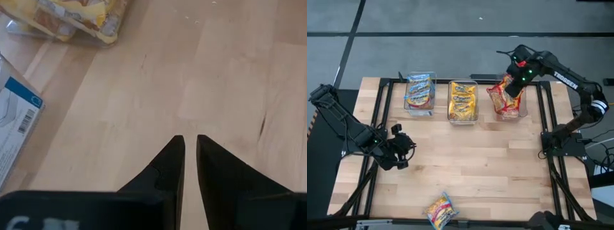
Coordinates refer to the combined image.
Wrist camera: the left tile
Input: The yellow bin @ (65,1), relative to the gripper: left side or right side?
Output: left
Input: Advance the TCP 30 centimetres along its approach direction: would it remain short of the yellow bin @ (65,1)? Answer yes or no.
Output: No
